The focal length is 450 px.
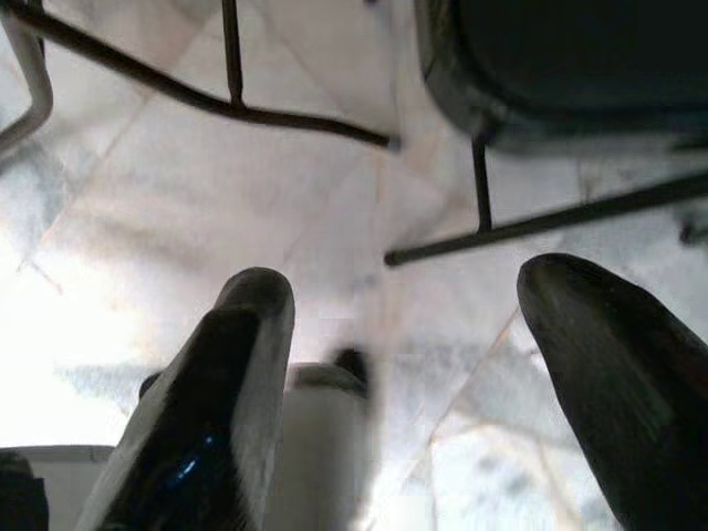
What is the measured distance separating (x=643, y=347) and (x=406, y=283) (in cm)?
56.9

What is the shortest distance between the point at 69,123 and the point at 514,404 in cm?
77.1

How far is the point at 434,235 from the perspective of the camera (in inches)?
24.91

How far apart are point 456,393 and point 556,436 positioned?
0.151 metres

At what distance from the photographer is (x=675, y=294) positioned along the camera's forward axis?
0.632 metres

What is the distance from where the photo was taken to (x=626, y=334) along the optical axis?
0.068 meters

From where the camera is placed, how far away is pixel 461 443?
24.38 inches

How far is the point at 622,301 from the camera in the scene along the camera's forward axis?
73 millimetres

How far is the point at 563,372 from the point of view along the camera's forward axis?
0.084m

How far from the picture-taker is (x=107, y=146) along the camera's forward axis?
66.0 centimetres

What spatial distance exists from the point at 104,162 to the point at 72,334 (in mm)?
258

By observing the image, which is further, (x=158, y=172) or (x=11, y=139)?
(x=158, y=172)

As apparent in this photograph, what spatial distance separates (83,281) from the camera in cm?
65.0

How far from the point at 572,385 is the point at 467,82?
191 millimetres

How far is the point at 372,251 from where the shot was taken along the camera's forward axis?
2.082 ft

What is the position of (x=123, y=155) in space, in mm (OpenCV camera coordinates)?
(-343, -158, 657)

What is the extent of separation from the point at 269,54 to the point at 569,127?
547mm

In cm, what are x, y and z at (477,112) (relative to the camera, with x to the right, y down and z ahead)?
(6.5, -8.0, 23.6)

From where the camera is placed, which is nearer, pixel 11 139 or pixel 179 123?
pixel 11 139

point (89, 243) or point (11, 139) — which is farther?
point (89, 243)

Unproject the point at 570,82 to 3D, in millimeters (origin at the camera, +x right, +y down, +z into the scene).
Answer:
(109, -90, 222)
